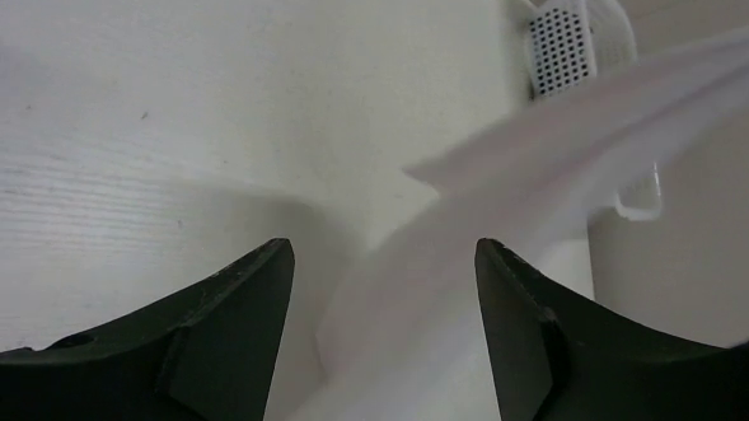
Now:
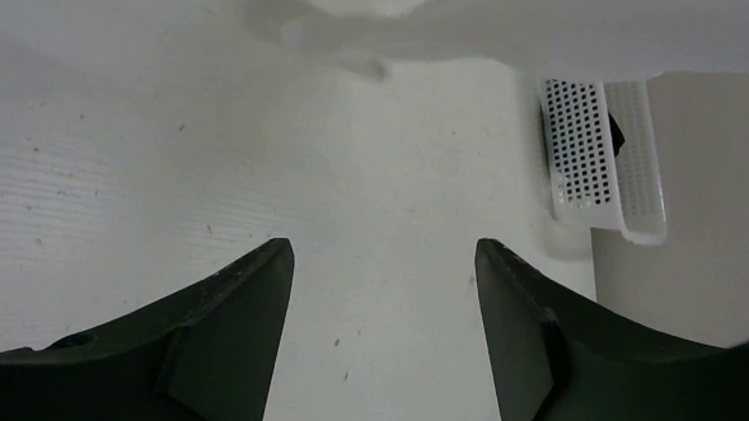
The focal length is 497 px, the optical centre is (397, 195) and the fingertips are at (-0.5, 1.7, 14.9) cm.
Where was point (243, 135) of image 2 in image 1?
[212, 123]
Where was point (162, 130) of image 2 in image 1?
[121, 119]
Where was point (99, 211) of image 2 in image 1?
[56, 209]
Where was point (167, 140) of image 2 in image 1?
[127, 130]
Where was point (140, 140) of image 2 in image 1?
[97, 131]
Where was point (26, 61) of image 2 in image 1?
out of view
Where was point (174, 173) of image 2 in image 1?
[138, 166]
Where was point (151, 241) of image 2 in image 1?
[116, 239]
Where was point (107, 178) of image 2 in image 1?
[63, 173]
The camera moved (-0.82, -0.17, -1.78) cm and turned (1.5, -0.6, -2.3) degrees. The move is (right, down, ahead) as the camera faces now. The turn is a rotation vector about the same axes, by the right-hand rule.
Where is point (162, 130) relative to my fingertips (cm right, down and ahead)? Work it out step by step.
Same point in image 1: (121, 119)
Lens distortion: small
Without the rotation = (121, 119) rotated by (-1.5, 0.6, 2.3) degrees = (132, 122)
Parallax in x = 132 - 162 = -30 px
Pixels from centre = 132 - 397 = -265 px
Depth = (focal length × move right - pixels from centre × move ahead) / parallax = (497 × (-0.82) - (-265) × (-1.78)) / (-30) = (-407.54 - 471.7) / (-30) = -879.24 / (-30) = 29.3 cm
Right of the camera = (x - centre x) × depth / focal length = (162 - 397) × 29.3 / 497 = -13.9 cm
Down from the camera = (y - centre y) × depth / focal length = (130 - 195) × 29.3 / 497 = -3.8 cm
From the fingertips = (right, down, depth) - fingertips = (-13.9, -3.8, 29.3) - (-0.5, 1.7, 14.9) = (-13.4, -5.5, 14.4) cm
Is that point where the fingertips would close? no
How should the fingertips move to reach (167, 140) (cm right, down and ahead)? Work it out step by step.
Same point in image 1: (127, 130)
Lens distortion: small
Without the rotation = (127, 130) rotated by (-1.5, 0.6, 2.3) degrees = (137, 133)
Parallax in x = 137 - 167 = -30 px
Pixels from centre = 137 - 397 = -260 px
Depth = (focal length × move right - pixels from centre × move ahead) / parallax = (497 × (-0.82) - (-260) × (-1.78)) / (-30) = (-407.54 - 462.8) / (-30) = -870.34 / (-30) = 29.0 cm
Right of the camera = (x - centre x) × depth / focal length = (167 - 397) × 29.0 / 497 = -13.4 cm
Down from the camera = (y - centre y) × depth / focal length = (140 - 195) × 29.0 / 497 = -3.2 cm
From the fingertips = (right, down, depth) - fingertips = (-13.4, -3.2, 29.0) - (-0.5, 1.7, 14.9) = (-12.9, -4.9, 14.1) cm
Is that point where the fingertips would close? no
